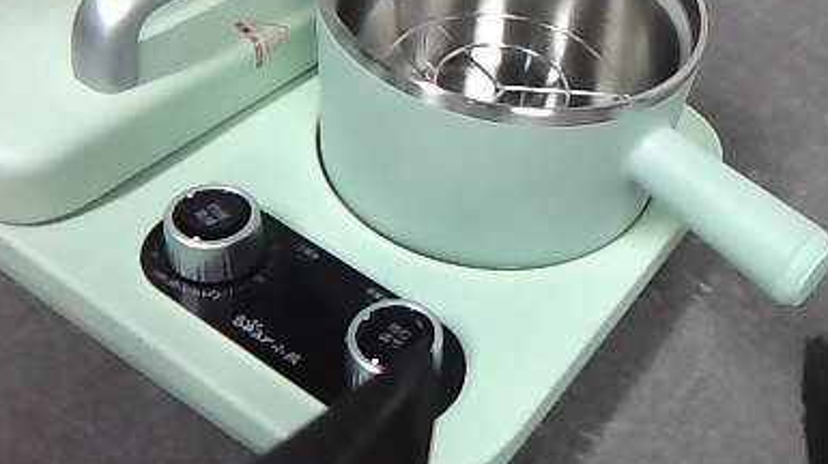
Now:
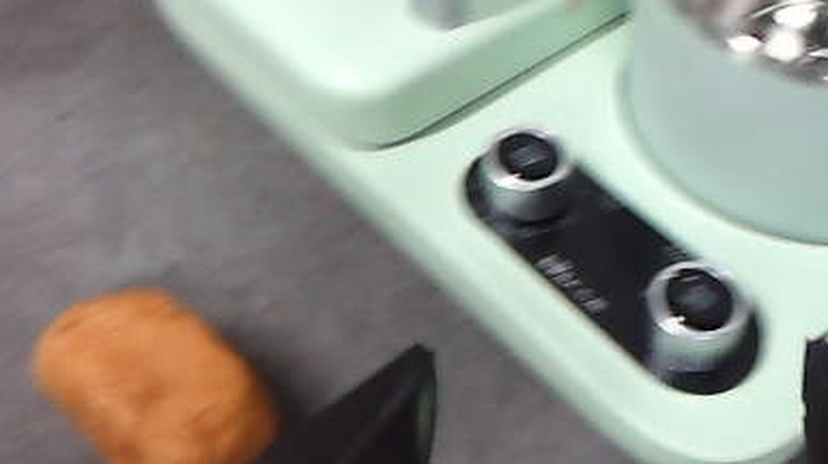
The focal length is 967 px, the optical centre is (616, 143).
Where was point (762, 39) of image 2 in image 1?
[454, 80]
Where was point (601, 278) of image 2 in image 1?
[294, 330]
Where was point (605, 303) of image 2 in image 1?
[300, 355]
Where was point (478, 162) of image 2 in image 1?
[160, 226]
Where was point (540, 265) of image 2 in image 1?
[231, 325]
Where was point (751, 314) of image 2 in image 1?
[451, 346]
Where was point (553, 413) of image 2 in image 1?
out of view
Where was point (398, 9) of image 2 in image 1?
[63, 75]
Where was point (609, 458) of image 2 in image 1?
out of view
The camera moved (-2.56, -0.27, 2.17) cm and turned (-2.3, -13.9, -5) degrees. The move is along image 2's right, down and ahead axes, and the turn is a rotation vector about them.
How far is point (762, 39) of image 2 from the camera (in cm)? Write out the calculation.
Same point in image 1: (454, 80)
Lens distortion: small
With the camera's turn undone = (454, 80) rotated by (2.3, 13.9, 5) degrees = (698, 38)
Parallax in x = 698 - 762 = -64 px
Pixels from centre = 698 - 616 = 82 px
Depth = (focal length * move right - pixels from centre * move ahead) / parallax = (967 * (-2.56) - 82 * 2.17) / (-64) = (-2475.52 - 177.94) / (-64) = -2653.46 / (-64) = 41.5 cm
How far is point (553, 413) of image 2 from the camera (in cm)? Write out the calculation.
Same point in image 1: out of view, so can't triangulate
Depth ~ 37.2 cm
